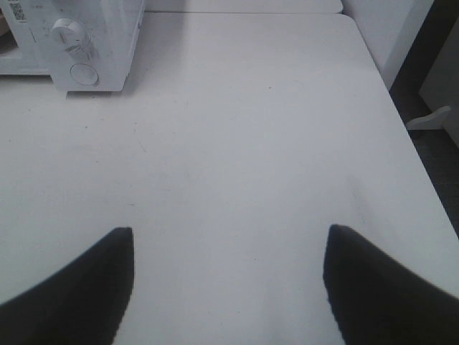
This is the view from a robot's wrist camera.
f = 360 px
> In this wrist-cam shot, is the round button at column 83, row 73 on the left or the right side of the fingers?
left
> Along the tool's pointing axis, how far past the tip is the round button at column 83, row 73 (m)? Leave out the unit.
0.401
